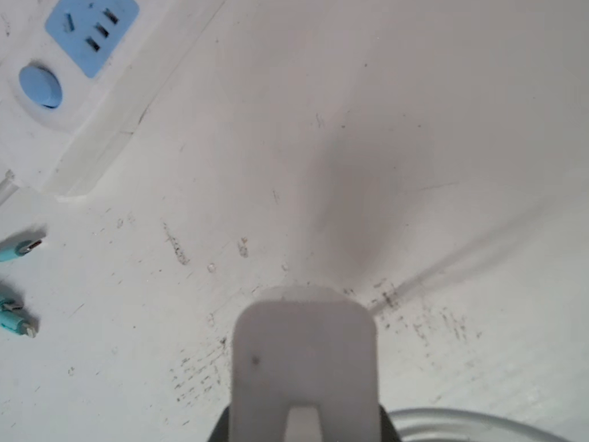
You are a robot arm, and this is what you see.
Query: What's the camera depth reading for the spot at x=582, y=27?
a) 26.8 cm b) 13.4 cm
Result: b)
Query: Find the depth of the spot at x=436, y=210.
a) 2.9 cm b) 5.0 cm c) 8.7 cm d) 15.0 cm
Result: d)
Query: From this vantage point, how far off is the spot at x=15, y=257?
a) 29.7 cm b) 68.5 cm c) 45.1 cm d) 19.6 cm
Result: d)
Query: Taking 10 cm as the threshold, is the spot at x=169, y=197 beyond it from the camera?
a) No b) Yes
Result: b)
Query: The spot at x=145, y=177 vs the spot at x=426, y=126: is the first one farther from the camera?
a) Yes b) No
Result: a)
